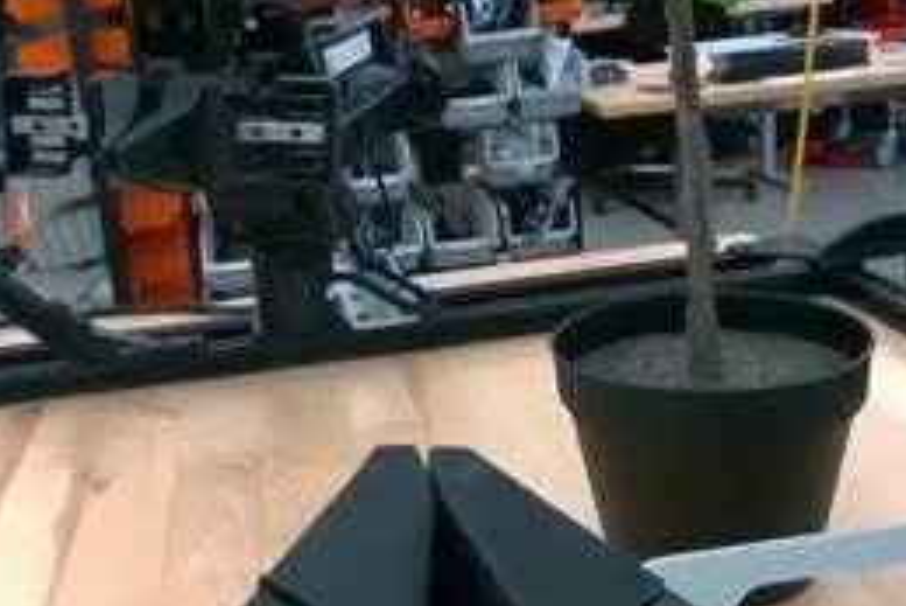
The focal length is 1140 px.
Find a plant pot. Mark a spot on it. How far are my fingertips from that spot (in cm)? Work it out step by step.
Where the fingertips would meet: at (414, 489), depth ~ 10.9 cm
Plant pot: at (715, 460), depth ~ 41.4 cm
Ahead = object depth - fingertip depth = 41.4 - 10.9 = 30.5 cm
Right of the fingertips ~ 14.0 cm
Down from the fingertips ~ 4.2 cm
Total distance = sqrt(ahead**2 + right**2 + down**2) = sqrt(30.5**2 + 14.0**2 + 4.2**2) = 33.8 cm
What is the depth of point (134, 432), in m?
0.673
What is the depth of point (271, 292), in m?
0.749
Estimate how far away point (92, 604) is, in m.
0.489
